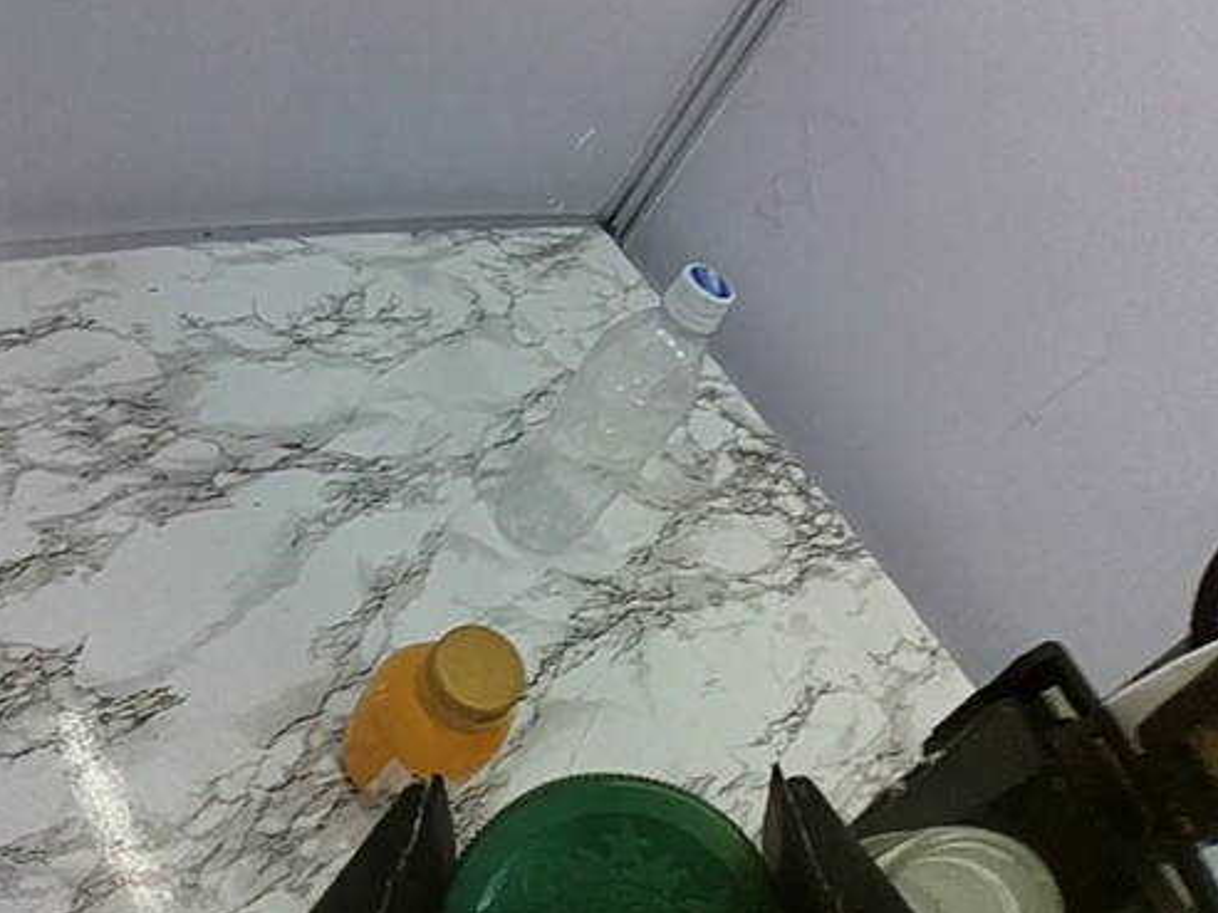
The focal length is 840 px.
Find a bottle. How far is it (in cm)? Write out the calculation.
Position in the image: (627, 394)
Opposite edges: (574, 377), (665, 444)
Size in the image = sqrt((665 - 574)^2 + (444 - 377)^2) = 113 px
Actual size: about 6.4 cm
Distance from the camera = focal length * actual size / size in the image = 840 * 6.4 / 113 = 47.6 cm
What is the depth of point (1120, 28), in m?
0.55
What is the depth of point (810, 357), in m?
0.80
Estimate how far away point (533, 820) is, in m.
0.08
